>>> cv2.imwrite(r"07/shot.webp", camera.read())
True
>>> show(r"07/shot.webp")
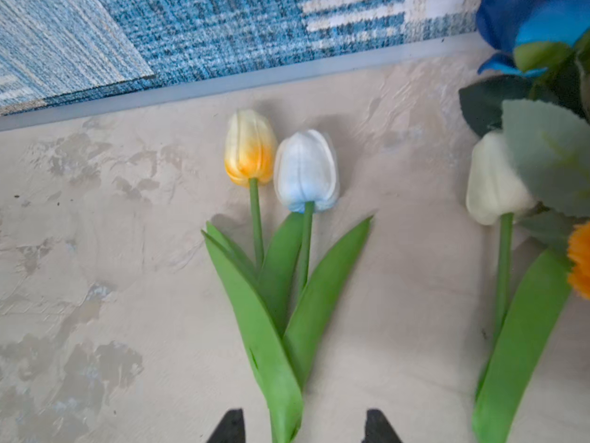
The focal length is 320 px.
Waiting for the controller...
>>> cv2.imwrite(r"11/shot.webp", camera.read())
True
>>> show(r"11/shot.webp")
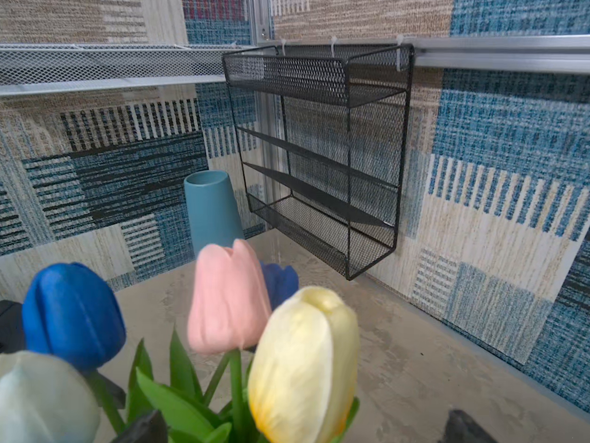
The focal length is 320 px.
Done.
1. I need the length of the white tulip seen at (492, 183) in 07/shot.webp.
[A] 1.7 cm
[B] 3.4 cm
[B]
